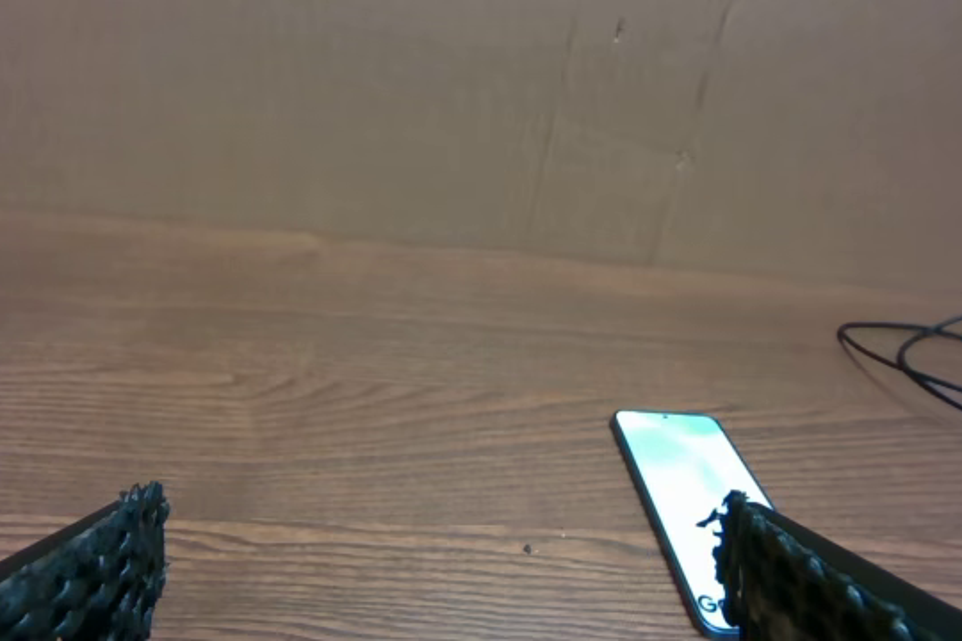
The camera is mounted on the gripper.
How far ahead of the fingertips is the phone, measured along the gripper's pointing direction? About 21.8 cm
